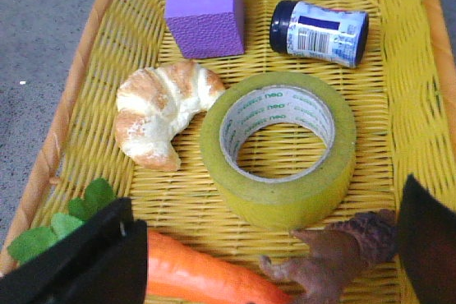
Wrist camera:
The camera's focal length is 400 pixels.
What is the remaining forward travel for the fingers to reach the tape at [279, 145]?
Looks like 21.1 cm.

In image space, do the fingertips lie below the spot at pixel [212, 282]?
No.

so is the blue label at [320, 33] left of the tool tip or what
no

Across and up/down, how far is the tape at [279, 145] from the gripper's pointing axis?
Move 1.2 cm to the right and 7.4 cm down.

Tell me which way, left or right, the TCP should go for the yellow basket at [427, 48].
Right, no doubt.

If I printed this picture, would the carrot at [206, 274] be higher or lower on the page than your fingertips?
In the picture, the carrot at [206, 274] appears lower than the fingertips.

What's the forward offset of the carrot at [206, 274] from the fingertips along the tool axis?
Approximately 11.0 cm.

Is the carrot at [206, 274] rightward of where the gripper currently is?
no

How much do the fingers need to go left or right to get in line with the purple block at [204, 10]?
5.1 cm to the left, more or less.

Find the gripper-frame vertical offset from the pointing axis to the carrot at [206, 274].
It's 11.8 cm down.

